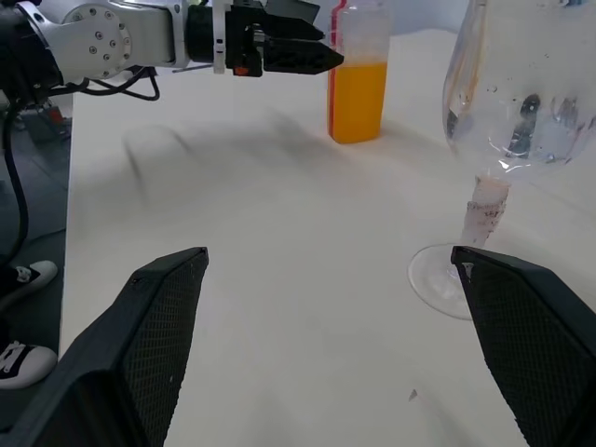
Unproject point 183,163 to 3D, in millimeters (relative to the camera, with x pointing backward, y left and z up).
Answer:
(-382, 113, 65)

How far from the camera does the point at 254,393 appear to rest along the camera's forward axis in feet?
0.620

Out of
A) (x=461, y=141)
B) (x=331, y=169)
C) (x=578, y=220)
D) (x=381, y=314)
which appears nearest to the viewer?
(x=461, y=141)

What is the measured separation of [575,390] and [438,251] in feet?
0.685

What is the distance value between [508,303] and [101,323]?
81 mm

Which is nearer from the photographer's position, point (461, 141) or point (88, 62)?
point (461, 141)

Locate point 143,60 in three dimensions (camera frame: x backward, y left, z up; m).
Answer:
(-0.321, 0.131, 0.145)

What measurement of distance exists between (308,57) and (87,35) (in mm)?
181

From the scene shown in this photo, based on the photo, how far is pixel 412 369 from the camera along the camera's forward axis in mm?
193

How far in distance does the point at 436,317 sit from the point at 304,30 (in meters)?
0.265

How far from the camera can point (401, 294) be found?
23.4 cm

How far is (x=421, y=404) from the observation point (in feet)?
0.585

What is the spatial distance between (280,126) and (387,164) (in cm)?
14.6

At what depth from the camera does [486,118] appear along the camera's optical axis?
0.527ft

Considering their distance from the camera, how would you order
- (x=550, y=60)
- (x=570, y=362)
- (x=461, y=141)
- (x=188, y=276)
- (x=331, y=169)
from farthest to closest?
(x=331, y=169) > (x=461, y=141) > (x=550, y=60) > (x=188, y=276) > (x=570, y=362)

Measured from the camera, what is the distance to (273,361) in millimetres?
203

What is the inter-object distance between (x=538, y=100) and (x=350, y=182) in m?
0.197

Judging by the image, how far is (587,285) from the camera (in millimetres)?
230

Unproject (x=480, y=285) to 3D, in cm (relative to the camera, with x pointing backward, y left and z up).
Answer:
(-8.8, -4.6, -1.5)

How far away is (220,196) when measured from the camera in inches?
13.06

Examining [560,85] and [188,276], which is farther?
[560,85]

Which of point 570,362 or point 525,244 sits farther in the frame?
point 525,244

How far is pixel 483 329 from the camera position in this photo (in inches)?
3.47
